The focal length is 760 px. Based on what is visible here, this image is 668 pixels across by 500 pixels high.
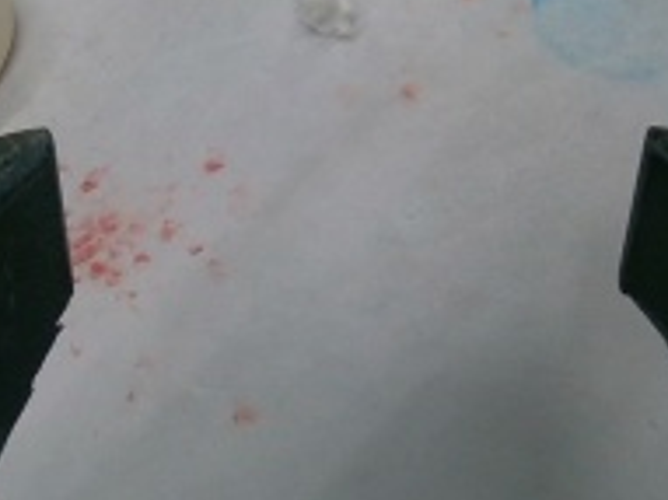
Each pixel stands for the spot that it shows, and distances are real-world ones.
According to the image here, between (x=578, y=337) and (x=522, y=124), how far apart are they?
0.045 metres

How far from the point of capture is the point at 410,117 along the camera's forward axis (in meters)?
0.159

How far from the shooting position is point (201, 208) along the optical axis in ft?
0.541

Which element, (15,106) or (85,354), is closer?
(85,354)

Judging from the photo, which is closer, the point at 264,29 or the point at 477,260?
the point at 477,260

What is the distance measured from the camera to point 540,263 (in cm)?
13.6

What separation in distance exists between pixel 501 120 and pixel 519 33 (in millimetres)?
23

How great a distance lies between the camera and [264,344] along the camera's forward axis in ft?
0.475

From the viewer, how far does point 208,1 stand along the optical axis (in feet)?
0.644

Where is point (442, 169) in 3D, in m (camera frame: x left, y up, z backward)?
(-0.021, 0.016, -0.151)

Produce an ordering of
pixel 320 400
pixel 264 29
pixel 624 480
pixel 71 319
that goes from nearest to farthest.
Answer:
pixel 624 480 < pixel 320 400 < pixel 71 319 < pixel 264 29

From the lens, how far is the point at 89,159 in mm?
182

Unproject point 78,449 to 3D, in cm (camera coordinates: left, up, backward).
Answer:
(4.9, -3.8, -14.6)

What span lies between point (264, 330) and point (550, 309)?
0.173 feet

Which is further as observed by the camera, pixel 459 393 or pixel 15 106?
pixel 15 106

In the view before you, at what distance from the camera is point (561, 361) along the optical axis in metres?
0.127

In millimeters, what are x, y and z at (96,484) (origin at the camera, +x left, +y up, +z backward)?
(44, -44, -141)

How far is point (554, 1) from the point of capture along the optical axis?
0.162 meters

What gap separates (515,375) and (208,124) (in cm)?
9.1

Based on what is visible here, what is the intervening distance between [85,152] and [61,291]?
8.6 cm

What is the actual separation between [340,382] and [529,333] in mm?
34

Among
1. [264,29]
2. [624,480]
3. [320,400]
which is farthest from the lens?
[264,29]

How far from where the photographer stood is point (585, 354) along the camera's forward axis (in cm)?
12.6
